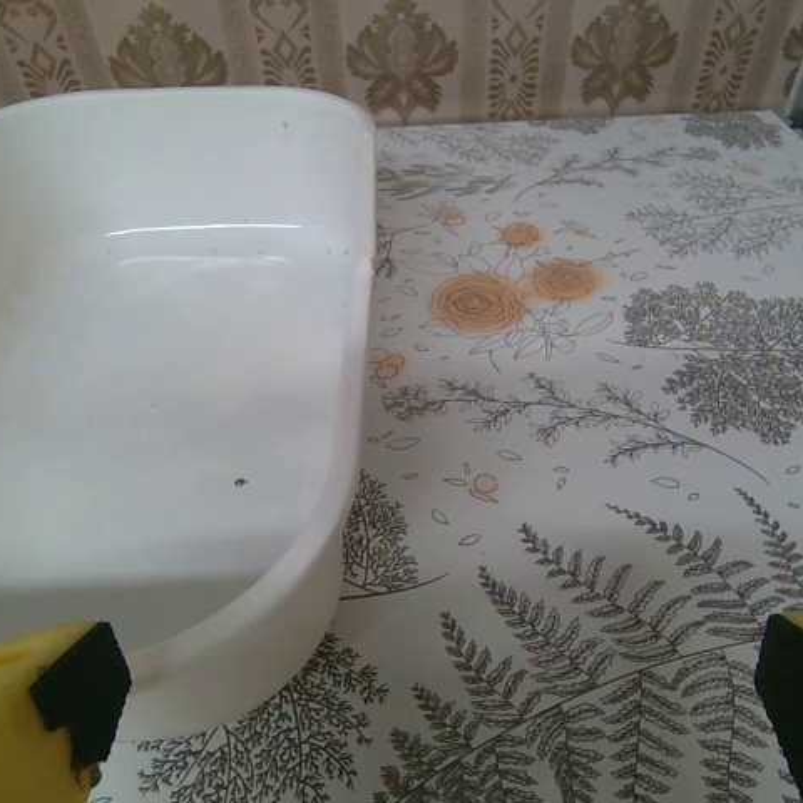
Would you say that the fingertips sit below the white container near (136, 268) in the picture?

Yes.

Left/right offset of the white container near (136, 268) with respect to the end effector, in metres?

Best guess: 0.130 metres left.

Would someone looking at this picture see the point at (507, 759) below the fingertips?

Yes.

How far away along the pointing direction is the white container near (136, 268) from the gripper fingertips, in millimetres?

213 millimetres ahead.

